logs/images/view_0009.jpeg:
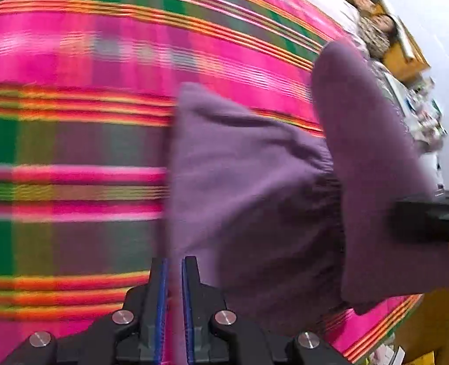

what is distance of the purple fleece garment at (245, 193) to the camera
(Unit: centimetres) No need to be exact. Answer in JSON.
{"estimate_cm": 19}
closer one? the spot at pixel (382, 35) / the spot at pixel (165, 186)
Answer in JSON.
{"estimate": "spot at pixel (165, 186)"}
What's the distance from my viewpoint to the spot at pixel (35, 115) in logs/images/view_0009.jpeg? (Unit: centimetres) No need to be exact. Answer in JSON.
{"estimate_cm": 16}
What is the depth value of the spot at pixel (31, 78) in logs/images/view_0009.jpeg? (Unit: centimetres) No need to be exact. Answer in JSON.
{"estimate_cm": 16}
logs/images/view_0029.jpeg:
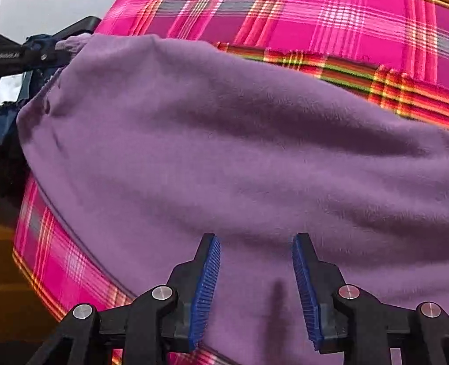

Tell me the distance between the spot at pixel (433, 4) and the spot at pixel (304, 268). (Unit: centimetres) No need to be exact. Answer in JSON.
{"estimate_cm": 28}
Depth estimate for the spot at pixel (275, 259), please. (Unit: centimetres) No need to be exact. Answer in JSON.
{"estimate_cm": 16}
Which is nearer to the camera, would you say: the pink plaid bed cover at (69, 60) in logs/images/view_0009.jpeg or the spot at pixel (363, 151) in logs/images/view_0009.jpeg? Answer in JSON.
{"estimate": "spot at pixel (363, 151) in logs/images/view_0009.jpeg"}
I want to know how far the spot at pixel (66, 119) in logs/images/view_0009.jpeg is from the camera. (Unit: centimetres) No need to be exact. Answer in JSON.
{"estimate_cm": 17}
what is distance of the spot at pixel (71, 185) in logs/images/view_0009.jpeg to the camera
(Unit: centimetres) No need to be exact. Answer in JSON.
{"estimate_cm": 16}
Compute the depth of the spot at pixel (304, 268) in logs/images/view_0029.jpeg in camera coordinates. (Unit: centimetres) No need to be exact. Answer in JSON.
{"estimate_cm": 10}
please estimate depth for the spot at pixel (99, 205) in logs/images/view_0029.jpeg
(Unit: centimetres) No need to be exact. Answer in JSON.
{"estimate_cm": 21}
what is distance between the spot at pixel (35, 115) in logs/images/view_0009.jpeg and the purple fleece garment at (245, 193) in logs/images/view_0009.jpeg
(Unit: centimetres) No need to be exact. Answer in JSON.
{"estimate_cm": 17}
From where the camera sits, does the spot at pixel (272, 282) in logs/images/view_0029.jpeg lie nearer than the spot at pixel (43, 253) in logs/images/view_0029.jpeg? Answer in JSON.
{"estimate": true}
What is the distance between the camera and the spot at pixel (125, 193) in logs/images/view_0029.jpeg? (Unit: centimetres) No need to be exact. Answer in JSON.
{"estimate_cm": 20}
